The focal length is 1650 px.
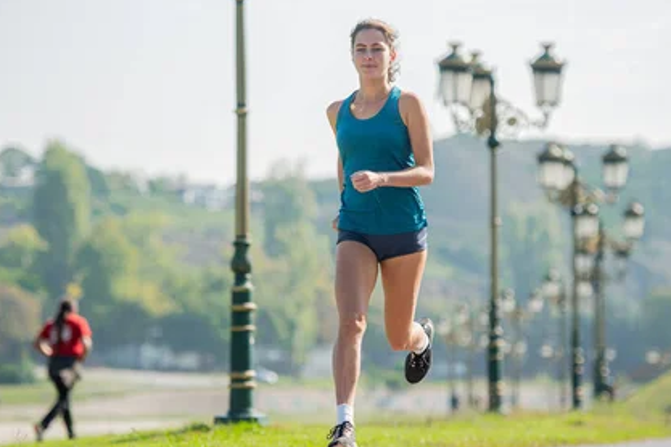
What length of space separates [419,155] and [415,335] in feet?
3.85

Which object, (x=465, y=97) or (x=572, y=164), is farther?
(x=572, y=164)

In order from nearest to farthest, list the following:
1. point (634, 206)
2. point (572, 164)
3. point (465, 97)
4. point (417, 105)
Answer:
point (417, 105) → point (465, 97) → point (572, 164) → point (634, 206)

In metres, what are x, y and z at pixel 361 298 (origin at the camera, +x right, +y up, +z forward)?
(0.14, -0.40, 8.74)

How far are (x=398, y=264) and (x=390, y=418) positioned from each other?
1168 cm

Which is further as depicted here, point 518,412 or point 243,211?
point 518,412

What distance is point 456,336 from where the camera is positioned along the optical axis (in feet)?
243

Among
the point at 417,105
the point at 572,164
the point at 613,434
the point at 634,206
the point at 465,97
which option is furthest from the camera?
the point at 634,206

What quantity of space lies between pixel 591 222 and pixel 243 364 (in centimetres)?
1869

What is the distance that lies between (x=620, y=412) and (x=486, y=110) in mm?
5253

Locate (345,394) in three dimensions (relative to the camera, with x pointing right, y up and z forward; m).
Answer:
(0.05, -0.92, 8.88)

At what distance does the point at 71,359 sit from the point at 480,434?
5478 millimetres

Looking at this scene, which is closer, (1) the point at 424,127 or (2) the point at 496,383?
(1) the point at 424,127

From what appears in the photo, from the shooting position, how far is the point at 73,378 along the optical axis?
18101 mm

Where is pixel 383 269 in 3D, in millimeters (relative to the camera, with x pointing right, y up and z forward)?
(262, -249, 8957)

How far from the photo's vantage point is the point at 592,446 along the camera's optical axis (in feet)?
50.9

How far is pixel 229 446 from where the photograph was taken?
1120cm

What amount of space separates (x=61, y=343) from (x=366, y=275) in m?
9.94

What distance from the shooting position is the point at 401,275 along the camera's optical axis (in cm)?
889

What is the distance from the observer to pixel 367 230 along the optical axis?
28.9 feet

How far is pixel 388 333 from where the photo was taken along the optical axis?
355 inches

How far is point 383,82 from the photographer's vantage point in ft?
29.1

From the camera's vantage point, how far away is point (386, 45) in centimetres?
891
